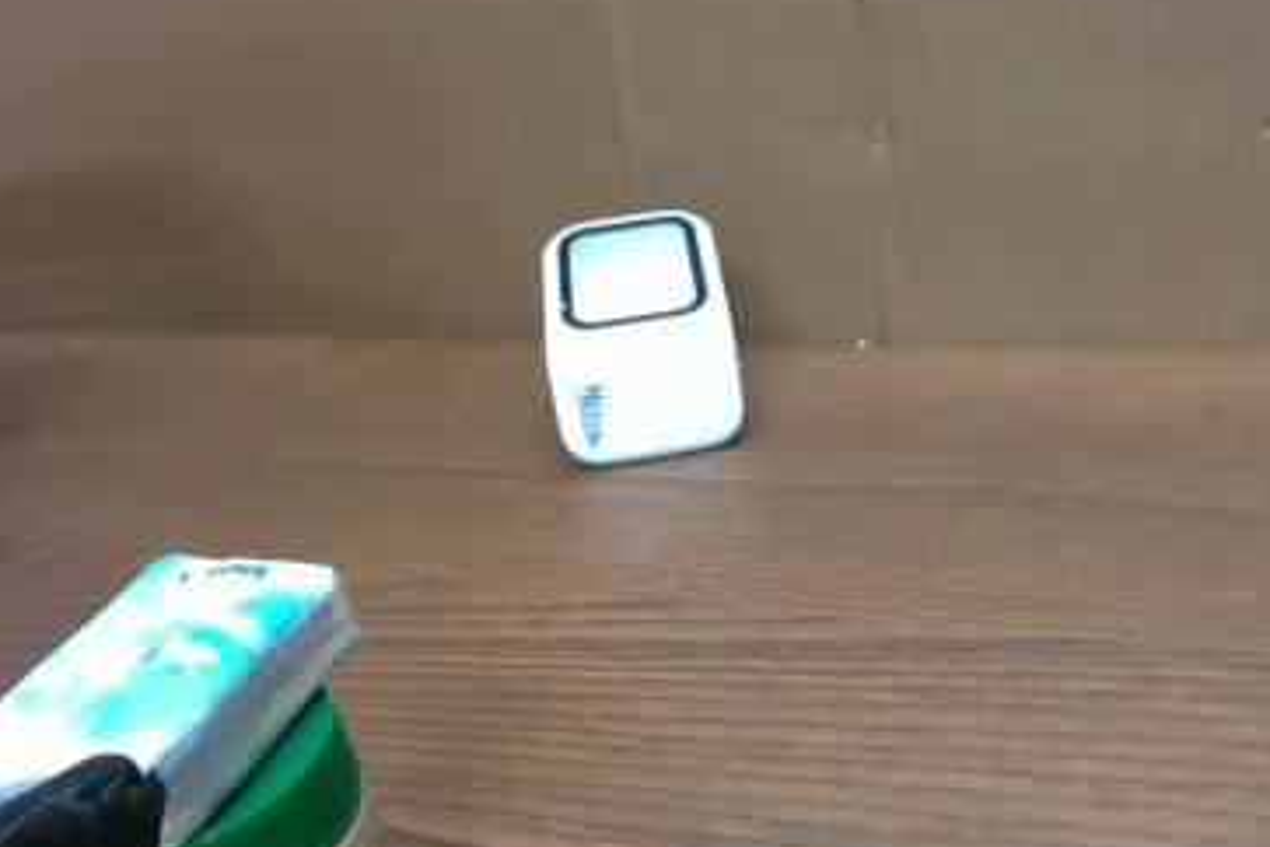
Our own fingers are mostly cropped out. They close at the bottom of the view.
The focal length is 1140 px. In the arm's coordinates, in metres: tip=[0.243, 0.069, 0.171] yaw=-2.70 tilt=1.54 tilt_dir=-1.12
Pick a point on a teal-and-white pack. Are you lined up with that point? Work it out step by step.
Teal-and-white pack: at (155, 670)
Going straight down, the gripper lands: below the image
Offset right in the image ≈ -0.149 m
Offset up in the image ≈ 0.129 m
Image right, in the arm's axes = (cos(yaw), sin(yaw)) = (cos(-2.70), sin(-2.70)) = (-0.904, -0.427)
Image up, in the arm's axes = (-sin(yaw), cos(yaw)) = (0.427, -0.904)
Move = offset right × image right + offset up × image up = -0.149 × (-0.904, -0.427) + 0.129 × (0.427, -0.904) = (0.190, -0.053) m
Goal = tip + move = (0.243, 0.069) + (0.190, -0.053) = (0.433, 0.016) m
Distance to move = √(0.190² + (-0.053)²) = 0.197 m
Lined up (within 0.02 m)? 0.197 ≥ 0.02, so no
